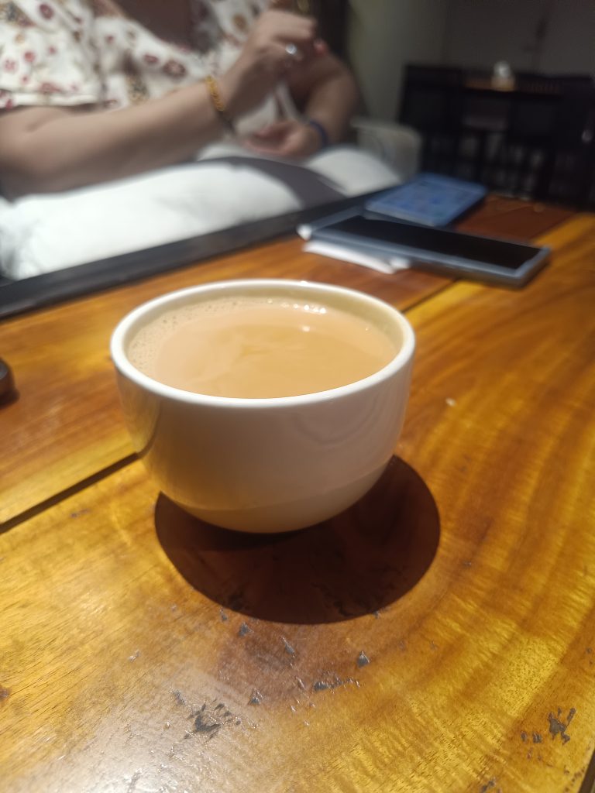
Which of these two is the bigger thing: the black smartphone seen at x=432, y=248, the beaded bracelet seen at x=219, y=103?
The black smartphone.
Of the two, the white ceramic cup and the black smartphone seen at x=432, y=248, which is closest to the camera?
The white ceramic cup.
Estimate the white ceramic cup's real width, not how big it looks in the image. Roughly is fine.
3 inches.
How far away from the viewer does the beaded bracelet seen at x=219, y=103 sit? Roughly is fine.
24 inches.
